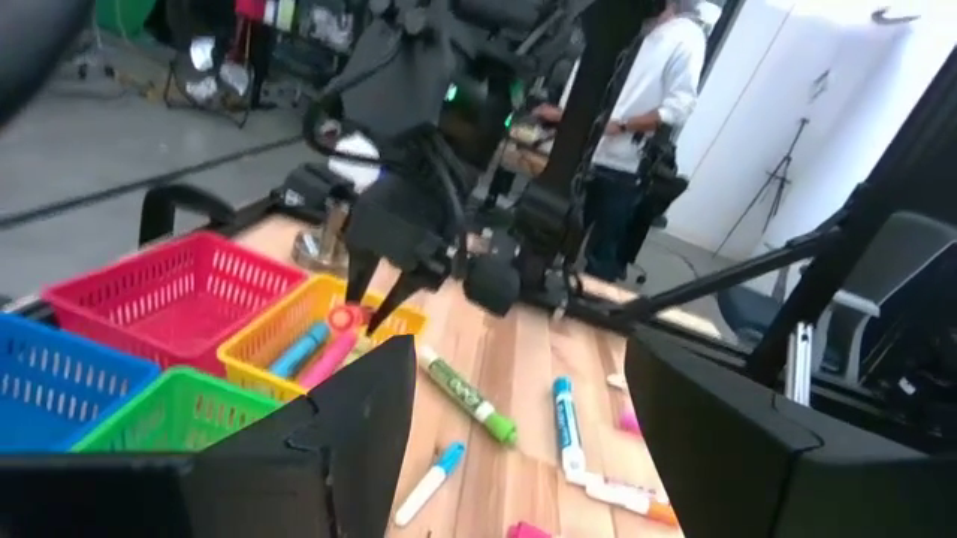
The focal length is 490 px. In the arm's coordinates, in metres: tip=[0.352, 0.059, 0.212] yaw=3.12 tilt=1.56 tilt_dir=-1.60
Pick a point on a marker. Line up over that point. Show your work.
Marker: at (426, 486)
Going straight down, the gripper lands: below the image
Offset right in the image ≈ 0.006 m
Offset up in the image ≈ 0.167 m
Image right, in the arm's axes = (cos(yaw), sin(yaw)) = (cos(3.12), sin(3.12)) = (-1.000, 0.022)
Image up, in the arm's axes = (-sin(yaw), cos(yaw)) = (-0.022, -1.000)
Move = offset right × image right + offset up × image up = 0.006 × (-1.000, 0.022) + 0.167 × (-0.022, -1.000) = (-0.010, -0.167) m
Target = tip + move = (0.352, 0.059) + (-0.010, -0.167) = (0.342, -0.108) m
Length of the move = √((-0.010)² + (-0.167)²) = 0.167 m
Lined up before moving (within 0.02 m)? 0.167 ≥ 0.02, so no
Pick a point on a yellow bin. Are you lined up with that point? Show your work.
Yellow bin: at (257, 344)
Going straight down, the gripper lands: below the image
Offset right in the image ≈ -0.140 m
Offset up in the image ≈ 0.223 m
Image right, in the arm's axes = (cos(yaw), sin(yaw)) = (cos(3.12), sin(3.12)) = (-1.000, 0.022)
Image up, in the arm's axes = (-sin(yaw), cos(yaw)) = (-0.022, -1.000)
Move = offset right × image right + offset up × image up = -0.140 × (-1.000, 0.022) + 0.223 × (-0.022, -1.000) = (0.135, -0.226) m
Target = tip + move = (0.352, 0.059) + (0.135, -0.226) = (0.487, -0.167) m
Length of the move = √(0.135² + (-0.226)²) = 0.263 m
Lined up (within 0.02 m)? 0.263 ≥ 0.02, so no
